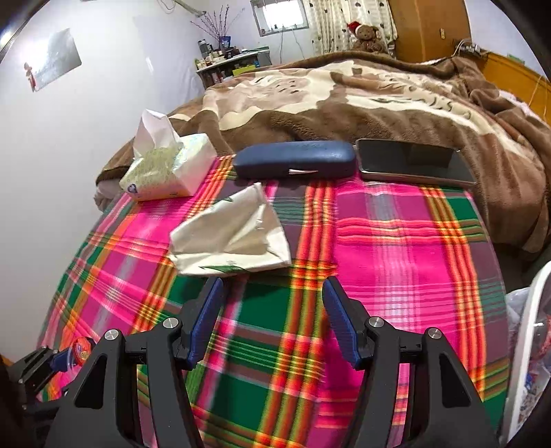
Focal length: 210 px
- Which is more close to camera, the black phone near 413,160 or the soft tissue pack near 165,169?
- The black phone.
- dist the crumpled white wrapper near 230,234 to the black phone near 413,160?
- Roughly 21.5 centimeters.
- Could you check if the crumpled white wrapper near 230,234 is closer to the camera than 9 centimeters?
- No.
